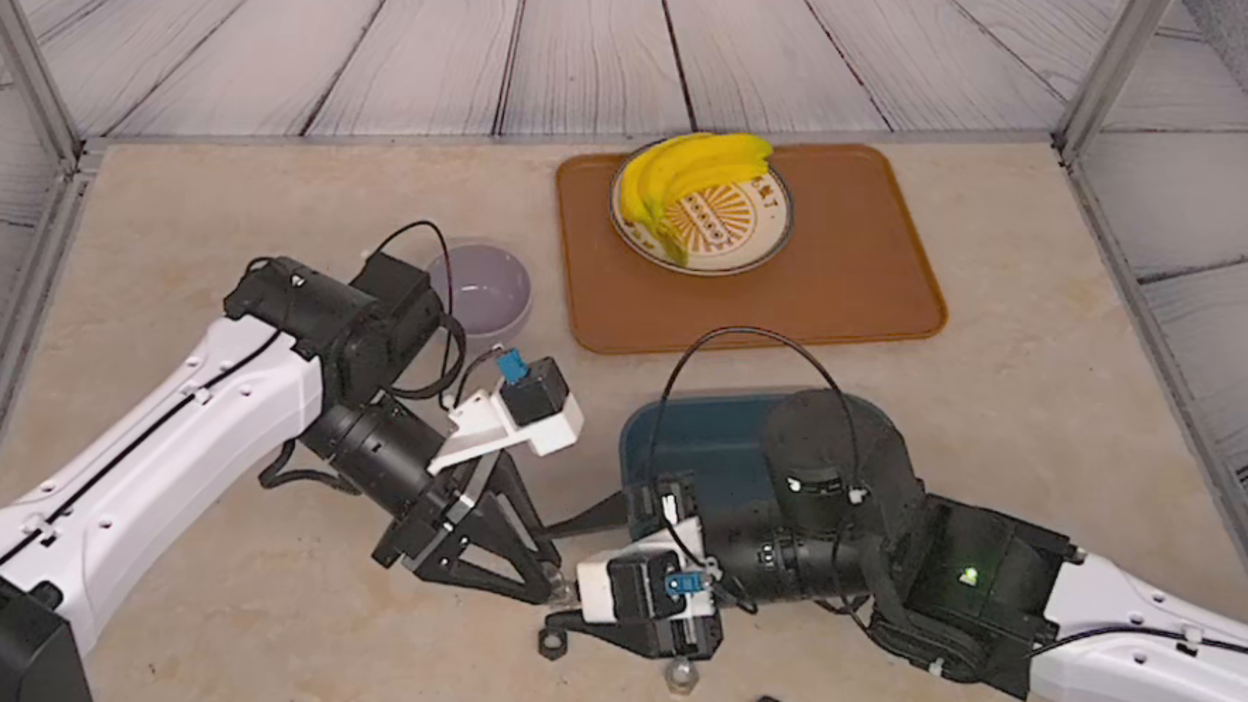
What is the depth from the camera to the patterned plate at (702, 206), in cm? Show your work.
Edge pixels: (702, 133), (702, 280)
Actual size ≈ 15.9 cm
Size in the image = 280 - 133 = 147 px
Focal length ≈ 1070 px
Distance from the camera = focal length × actual size / size in the image = 1070 × 15.9 / 147 = 115.7 cm
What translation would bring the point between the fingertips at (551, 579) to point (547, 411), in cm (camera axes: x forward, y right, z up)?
-4.0, -0.4, 11.1
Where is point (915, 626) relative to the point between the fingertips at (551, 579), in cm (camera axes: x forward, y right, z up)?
-11.9, 18.0, 1.7
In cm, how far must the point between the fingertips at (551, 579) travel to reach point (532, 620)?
24.7
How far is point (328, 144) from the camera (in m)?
1.254
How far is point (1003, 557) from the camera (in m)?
0.543
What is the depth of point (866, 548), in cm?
54.6
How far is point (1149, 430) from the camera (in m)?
1.000
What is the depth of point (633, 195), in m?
1.119
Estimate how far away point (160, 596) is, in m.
0.893
